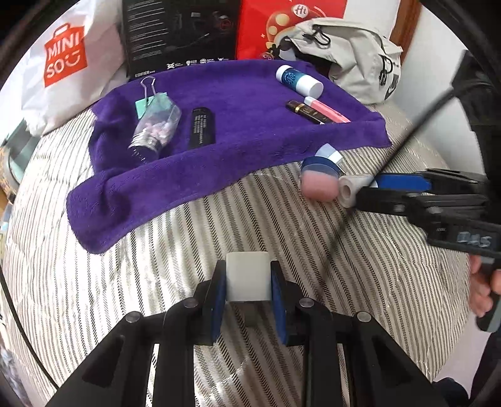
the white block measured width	25 millimetres.
